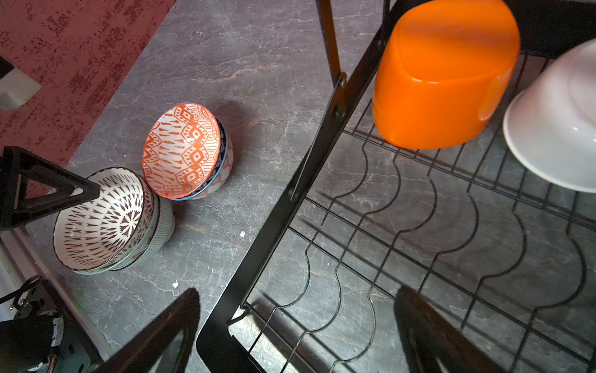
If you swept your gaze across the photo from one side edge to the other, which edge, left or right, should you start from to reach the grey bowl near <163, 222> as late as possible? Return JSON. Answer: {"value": "right"}
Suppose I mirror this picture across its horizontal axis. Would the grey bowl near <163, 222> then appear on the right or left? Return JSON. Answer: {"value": "left"}
